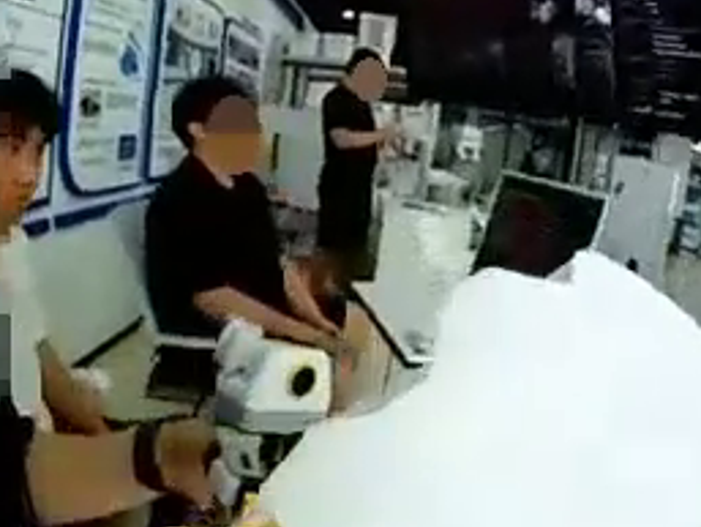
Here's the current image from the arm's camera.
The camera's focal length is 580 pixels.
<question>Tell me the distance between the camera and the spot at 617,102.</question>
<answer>It's 77.6 cm away.</answer>
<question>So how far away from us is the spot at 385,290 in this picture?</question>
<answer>I'd say 110.8 cm.</answer>
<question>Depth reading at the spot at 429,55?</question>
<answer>Looks like 100.8 cm.</answer>
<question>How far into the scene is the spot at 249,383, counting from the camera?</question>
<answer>About 38.4 cm from the camera.</answer>
